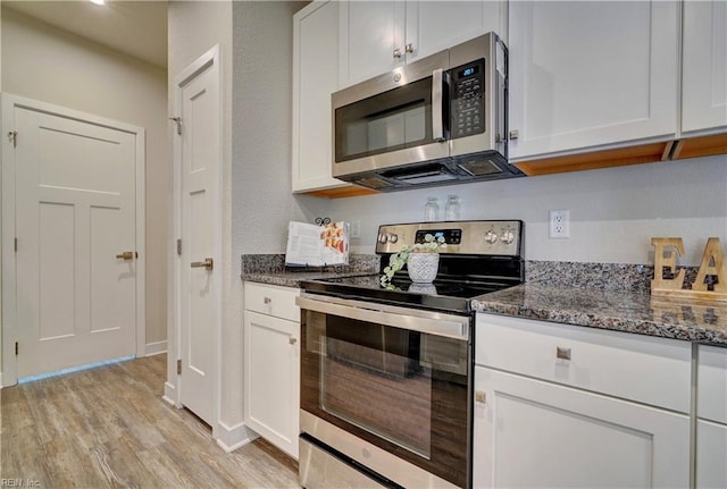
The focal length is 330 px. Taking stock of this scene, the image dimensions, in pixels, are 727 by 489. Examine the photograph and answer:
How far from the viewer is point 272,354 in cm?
161

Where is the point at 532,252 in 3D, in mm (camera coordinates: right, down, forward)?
(736, 35, 1459)

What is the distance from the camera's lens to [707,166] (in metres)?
1.14

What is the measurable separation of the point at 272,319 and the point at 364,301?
2.02 feet

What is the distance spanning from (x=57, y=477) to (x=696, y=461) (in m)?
2.30

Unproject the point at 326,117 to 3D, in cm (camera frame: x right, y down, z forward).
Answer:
(-20, -69, 181)

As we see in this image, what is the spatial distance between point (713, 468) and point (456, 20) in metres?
1.54

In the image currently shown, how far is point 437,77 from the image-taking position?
1.26 m

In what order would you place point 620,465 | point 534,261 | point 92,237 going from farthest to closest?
point 92,237 > point 534,261 > point 620,465

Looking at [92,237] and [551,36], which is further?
[92,237]

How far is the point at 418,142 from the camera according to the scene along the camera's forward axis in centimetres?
136

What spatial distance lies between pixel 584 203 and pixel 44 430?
2975 millimetres

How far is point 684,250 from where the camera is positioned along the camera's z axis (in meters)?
1.15

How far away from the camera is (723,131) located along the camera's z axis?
0.92 m

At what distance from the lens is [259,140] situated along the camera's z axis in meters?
1.86

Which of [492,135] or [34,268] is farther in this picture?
[34,268]

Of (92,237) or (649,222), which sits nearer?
(649,222)

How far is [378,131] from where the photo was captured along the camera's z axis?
58.9 inches

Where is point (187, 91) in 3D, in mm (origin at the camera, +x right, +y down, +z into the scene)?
(-1102, -963, 2100)

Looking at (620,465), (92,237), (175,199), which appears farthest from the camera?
(92,237)

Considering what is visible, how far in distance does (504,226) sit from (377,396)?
0.89 meters

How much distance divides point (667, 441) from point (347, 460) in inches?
39.6

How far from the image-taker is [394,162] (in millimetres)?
1437
